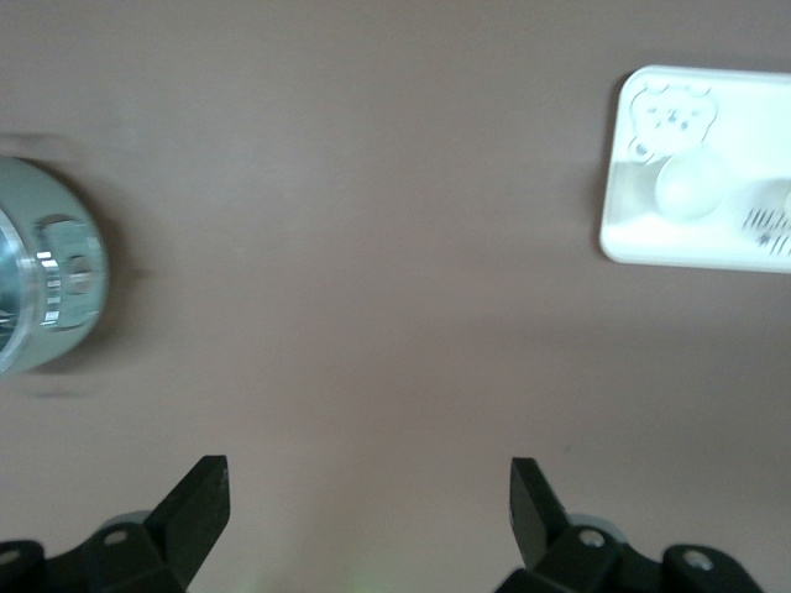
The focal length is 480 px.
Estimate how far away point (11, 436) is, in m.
0.627
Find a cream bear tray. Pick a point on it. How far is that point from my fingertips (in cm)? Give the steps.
Where the fingertips would meet: at (369, 482), depth ≈ 16.4 cm
Cream bear tray: at (698, 179), depth ≈ 50.9 cm
Ahead = object depth − fingertip depth = 50.9 − 16.4 = 34.5 cm
Right of the fingertips ≈ 33.2 cm
Down from the fingertips ≈ -19.3 cm
Distance = √(ahead² + right² + down²) = √(34.5² + 33.2² + (-19.3)²) = 51.6 cm
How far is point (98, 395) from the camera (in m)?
0.618
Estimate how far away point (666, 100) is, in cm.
55.0
